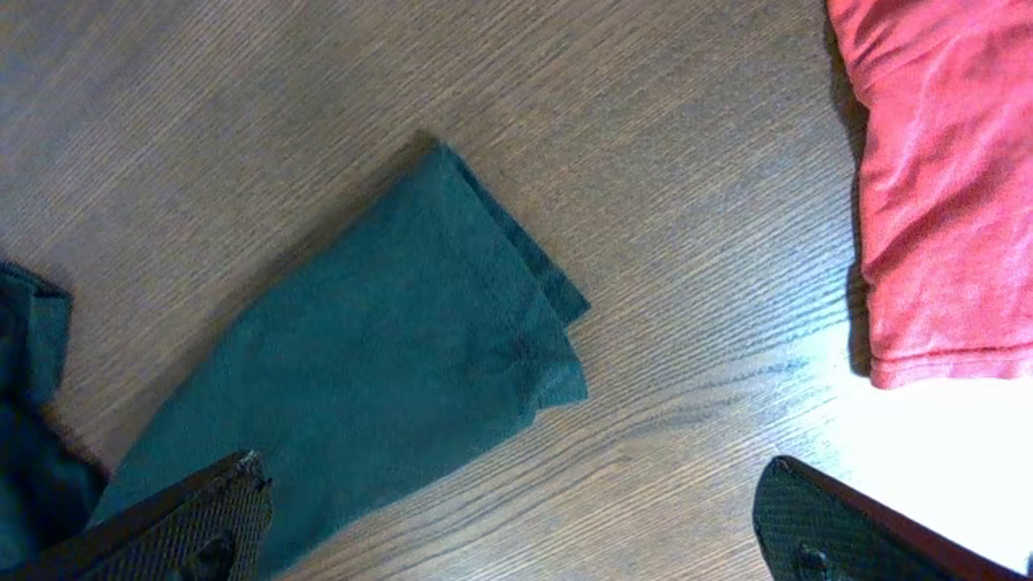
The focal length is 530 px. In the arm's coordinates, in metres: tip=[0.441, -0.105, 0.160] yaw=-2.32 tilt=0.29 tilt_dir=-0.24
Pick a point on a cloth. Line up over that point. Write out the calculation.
Cloth: pixel (396, 360)
Where the gripper would land: (562, 300)
Offset right in the picture ≈ -0.085 m
Offset up in the picture ≈ -0.034 m
Picture right, in the arm's axes = (cos(yaw), sin(yaw)) = (cos(-2.32), sin(-2.32)) = (-0.681, -0.732)
Picture up, in the arm's axes = (-sin(yaw), cos(yaw)) = (0.732, -0.681)
Move = offset right * picture right + offset up * picture up = -0.085 * (-0.681, -0.732) + (-0.034) * (0.732, -0.681) = (0.033, 0.085) m
New position = tip + move = (0.441, -0.105) + (0.033, 0.085) = (0.474, -0.020) m
Length of the move = sqrt(0.033^2 + 0.085^2) = 0.091 m
Lined up already (within 0.02 m)? 0.091 >= 0.02, so no
